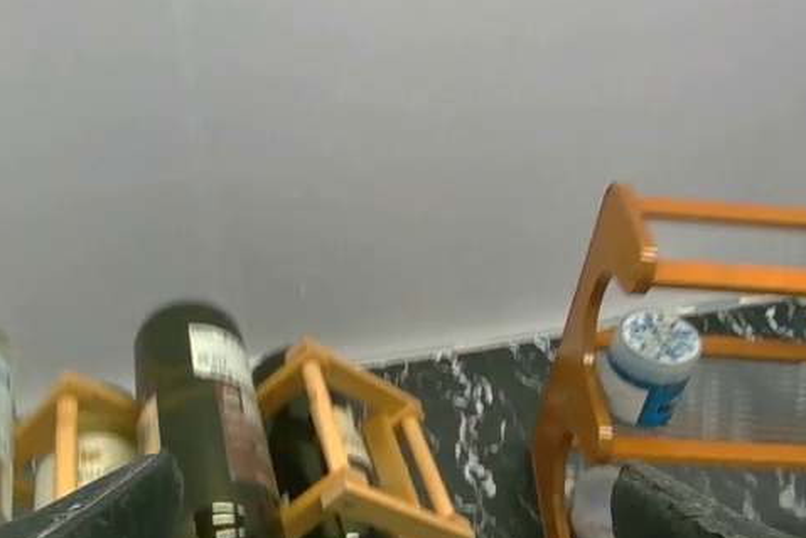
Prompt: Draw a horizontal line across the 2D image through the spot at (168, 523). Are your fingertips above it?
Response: yes

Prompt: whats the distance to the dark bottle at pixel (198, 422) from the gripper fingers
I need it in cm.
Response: 28.5 cm

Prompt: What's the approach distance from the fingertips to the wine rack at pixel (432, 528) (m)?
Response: 0.141 m

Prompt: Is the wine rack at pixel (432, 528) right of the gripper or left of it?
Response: right

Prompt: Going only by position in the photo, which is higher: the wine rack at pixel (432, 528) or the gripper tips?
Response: the gripper tips

